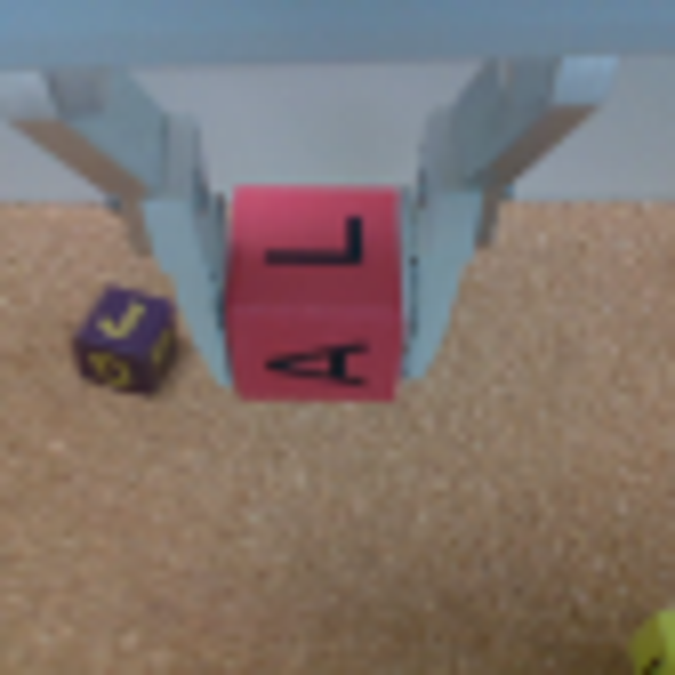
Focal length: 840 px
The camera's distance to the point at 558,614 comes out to 35 centimetres.
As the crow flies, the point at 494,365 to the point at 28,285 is 24 centimetres.
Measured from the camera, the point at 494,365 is 43 centimetres away.
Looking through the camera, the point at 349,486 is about 38 centimetres away.
